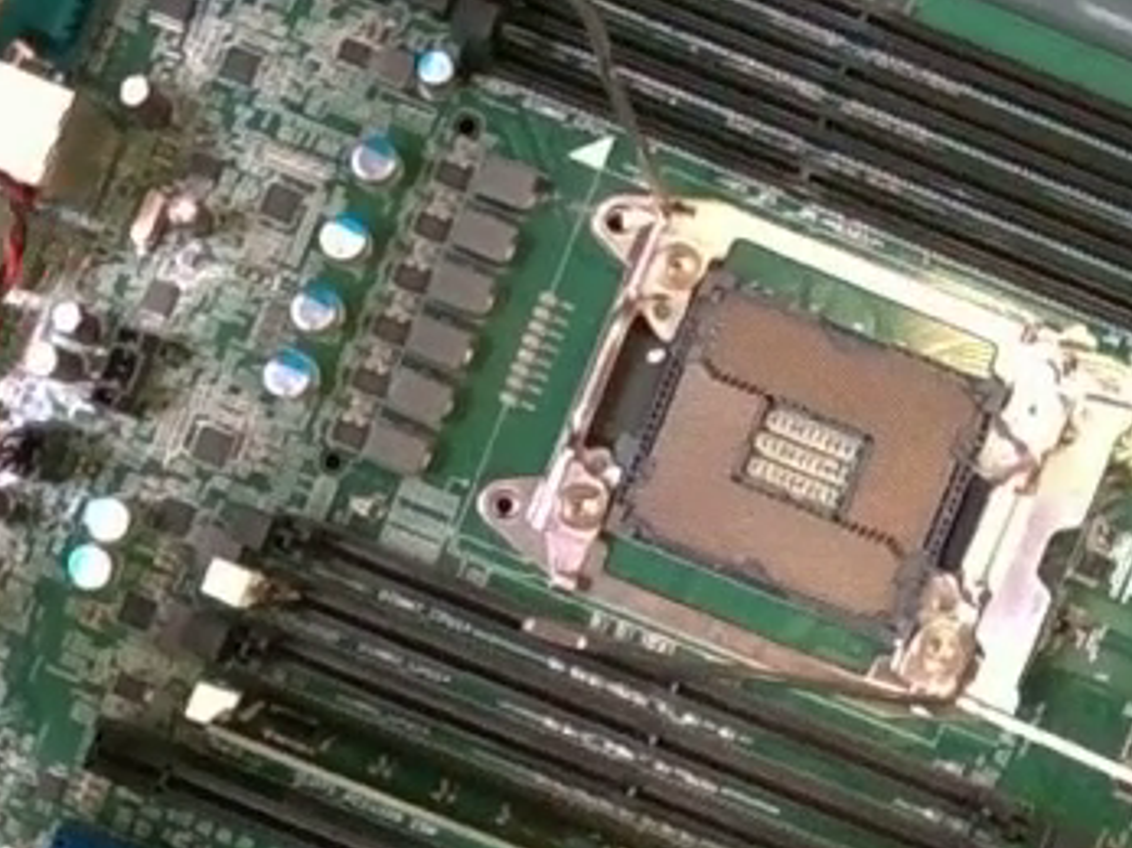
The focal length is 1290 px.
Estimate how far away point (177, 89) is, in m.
0.238
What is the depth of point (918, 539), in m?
0.234
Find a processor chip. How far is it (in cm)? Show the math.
Position in the image: (807, 448)
Endpoints: (656, 399), (953, 516)
Span in pixels = √((953 - 656)² + (516 - 399)²) = 319 px
True span ≈ 5.8 cm
Distance from the camera = focal length × true span / span in pixels = 1290 × 5.8 / 319 = 23.5 cm
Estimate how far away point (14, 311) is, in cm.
23.9
